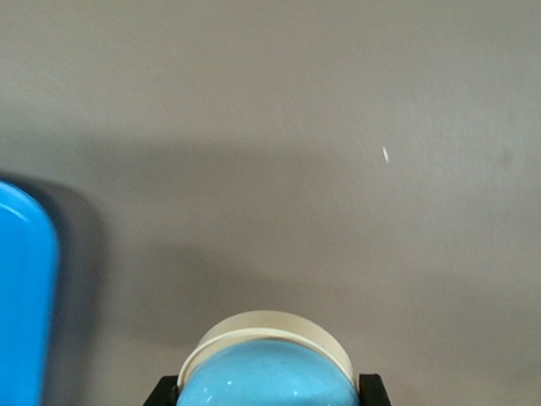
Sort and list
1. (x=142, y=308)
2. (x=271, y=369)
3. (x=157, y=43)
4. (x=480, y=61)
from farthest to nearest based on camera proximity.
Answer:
(x=142, y=308) > (x=157, y=43) > (x=480, y=61) > (x=271, y=369)

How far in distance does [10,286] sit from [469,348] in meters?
0.29

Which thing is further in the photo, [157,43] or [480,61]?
[157,43]

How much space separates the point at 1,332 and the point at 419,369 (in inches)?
10.72

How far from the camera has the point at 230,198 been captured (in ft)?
0.90

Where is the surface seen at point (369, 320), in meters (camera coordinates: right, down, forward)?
(0.062, 0.074, 0.273)

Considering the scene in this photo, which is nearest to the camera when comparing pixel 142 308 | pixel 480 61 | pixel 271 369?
pixel 271 369

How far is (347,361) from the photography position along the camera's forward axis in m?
0.14

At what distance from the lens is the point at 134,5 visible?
0.27 metres

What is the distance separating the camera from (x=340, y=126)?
10.28 inches

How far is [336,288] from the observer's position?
0.27m

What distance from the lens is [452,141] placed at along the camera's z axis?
255 millimetres

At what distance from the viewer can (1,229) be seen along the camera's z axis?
28.9cm

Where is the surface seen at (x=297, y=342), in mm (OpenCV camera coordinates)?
(8, 42, 133)

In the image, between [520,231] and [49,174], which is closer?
[520,231]

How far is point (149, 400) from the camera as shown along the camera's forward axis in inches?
5.33

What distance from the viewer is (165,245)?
0.28 metres

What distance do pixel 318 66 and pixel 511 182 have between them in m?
0.13

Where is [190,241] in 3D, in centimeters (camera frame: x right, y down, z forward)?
(-4.9, 2.4, 28.0)

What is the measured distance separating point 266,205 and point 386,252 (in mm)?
78

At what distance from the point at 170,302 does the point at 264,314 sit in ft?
0.51

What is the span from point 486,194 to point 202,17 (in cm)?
19.3

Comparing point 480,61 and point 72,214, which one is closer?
point 480,61
